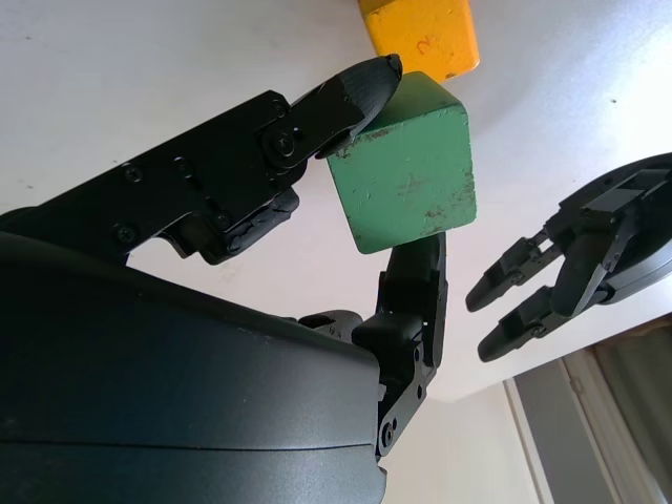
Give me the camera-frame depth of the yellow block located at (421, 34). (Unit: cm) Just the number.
19.8
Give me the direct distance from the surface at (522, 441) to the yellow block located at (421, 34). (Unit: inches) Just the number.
42.5
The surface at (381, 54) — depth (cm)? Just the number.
20.5
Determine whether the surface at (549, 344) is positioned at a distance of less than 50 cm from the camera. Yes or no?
No
